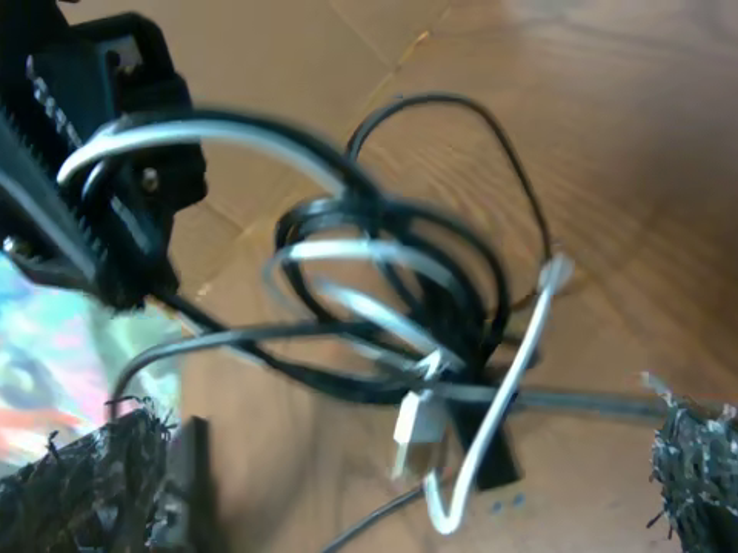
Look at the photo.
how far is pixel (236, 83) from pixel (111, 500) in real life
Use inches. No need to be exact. 32
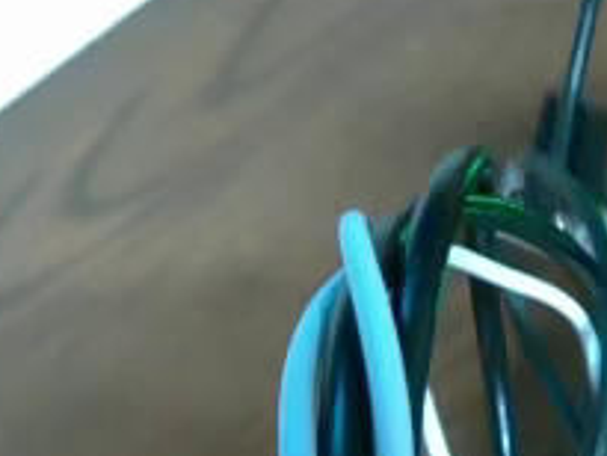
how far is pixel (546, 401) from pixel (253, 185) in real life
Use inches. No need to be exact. 8
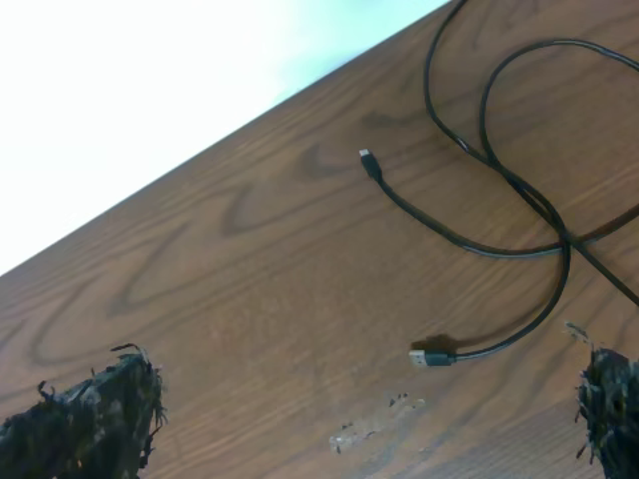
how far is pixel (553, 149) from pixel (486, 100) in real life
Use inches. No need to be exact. 3
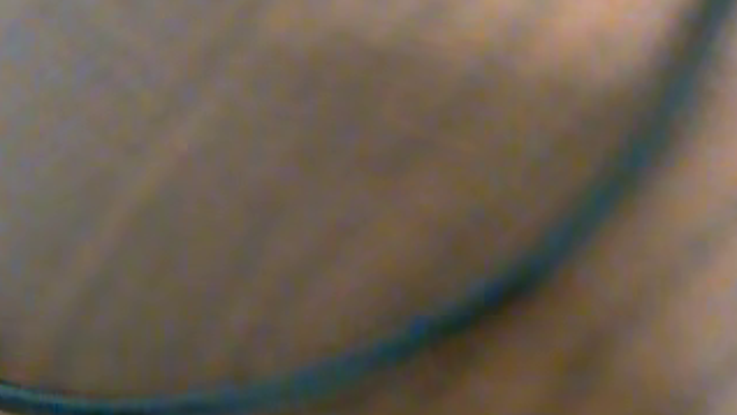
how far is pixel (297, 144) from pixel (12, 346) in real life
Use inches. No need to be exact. 2
